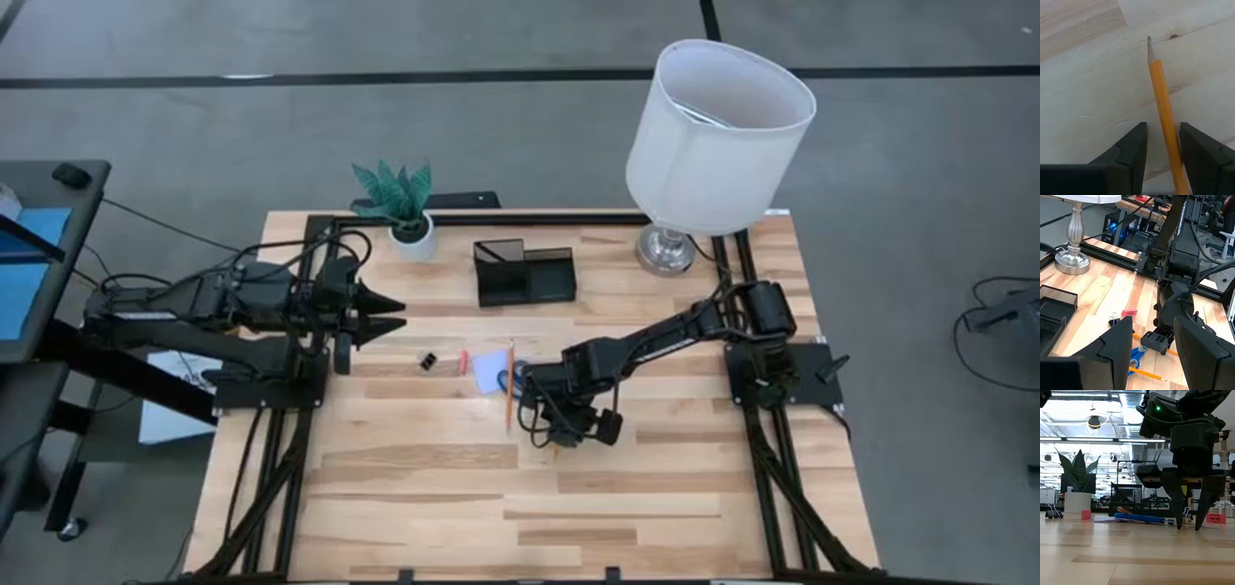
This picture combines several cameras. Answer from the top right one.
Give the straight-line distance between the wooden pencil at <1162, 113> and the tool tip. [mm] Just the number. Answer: 12
